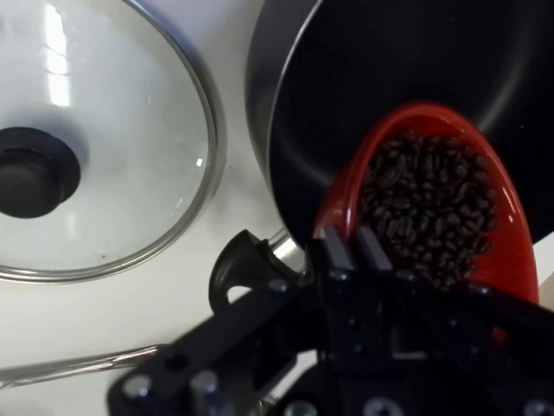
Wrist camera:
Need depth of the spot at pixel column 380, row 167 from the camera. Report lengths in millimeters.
227 mm from the camera.

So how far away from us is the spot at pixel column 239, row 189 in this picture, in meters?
I'd estimate 0.353 m.

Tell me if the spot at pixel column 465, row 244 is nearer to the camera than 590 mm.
yes

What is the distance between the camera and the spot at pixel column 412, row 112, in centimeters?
I'd estimate 20.9 cm.

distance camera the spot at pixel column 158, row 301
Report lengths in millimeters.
Its depth is about 413 mm.

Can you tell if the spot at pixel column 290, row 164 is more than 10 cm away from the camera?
yes

